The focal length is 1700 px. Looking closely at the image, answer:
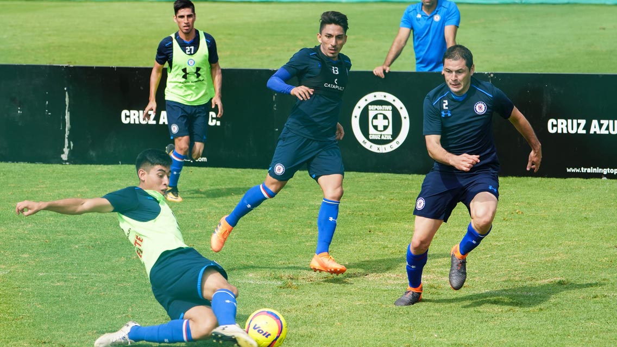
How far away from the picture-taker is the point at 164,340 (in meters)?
11.2

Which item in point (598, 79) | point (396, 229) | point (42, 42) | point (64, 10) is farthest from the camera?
point (64, 10)

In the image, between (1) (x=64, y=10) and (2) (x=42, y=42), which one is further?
(1) (x=64, y=10)

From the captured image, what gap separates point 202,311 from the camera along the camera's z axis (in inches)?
447

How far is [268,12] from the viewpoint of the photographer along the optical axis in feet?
224

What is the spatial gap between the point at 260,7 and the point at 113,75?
1711 inches

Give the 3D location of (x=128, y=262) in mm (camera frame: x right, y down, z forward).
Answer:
(-1755, 863, 16578)

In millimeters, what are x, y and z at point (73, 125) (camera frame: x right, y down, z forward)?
(-3769, -767, 27281)

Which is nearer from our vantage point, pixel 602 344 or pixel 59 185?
pixel 602 344

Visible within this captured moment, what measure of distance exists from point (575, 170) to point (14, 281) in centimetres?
1129

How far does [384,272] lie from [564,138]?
8882 millimetres

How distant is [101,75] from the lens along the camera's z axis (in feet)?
88.9

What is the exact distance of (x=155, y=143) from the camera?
2700 centimetres

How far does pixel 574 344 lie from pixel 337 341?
5.42ft

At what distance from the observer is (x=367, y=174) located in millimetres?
25766

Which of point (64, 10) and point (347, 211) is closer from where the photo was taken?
point (347, 211)

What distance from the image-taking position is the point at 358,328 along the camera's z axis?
12.6 meters

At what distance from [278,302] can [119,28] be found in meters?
48.5

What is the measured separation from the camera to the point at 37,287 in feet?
48.1

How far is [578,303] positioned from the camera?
1362 centimetres

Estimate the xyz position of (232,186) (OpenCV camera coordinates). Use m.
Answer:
(-1.09, 0.19, 24.39)

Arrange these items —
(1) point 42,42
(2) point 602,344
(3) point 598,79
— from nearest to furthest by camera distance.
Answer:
(2) point 602,344, (3) point 598,79, (1) point 42,42

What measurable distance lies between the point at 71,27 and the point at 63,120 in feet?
116
